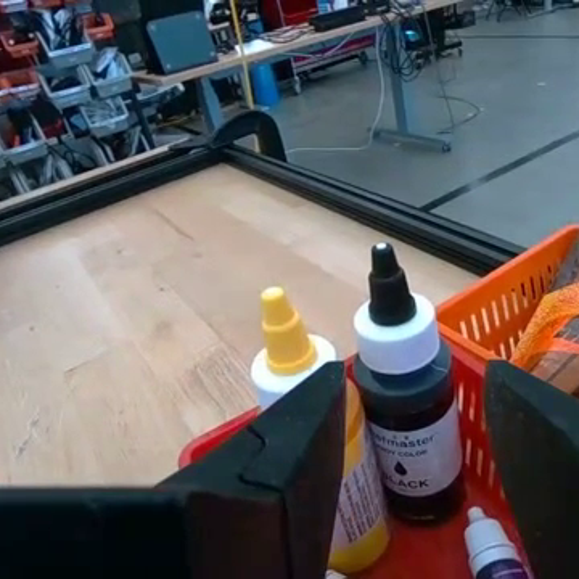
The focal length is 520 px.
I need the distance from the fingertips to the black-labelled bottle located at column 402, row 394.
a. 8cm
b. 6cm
b

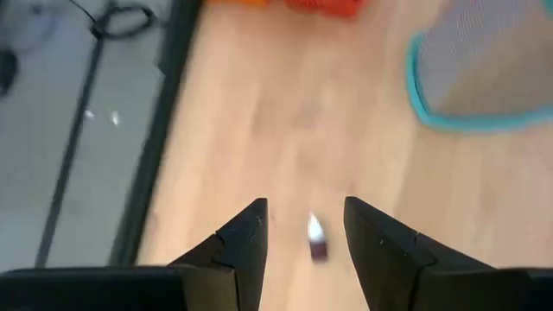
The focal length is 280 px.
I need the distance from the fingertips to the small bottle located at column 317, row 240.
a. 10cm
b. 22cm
b

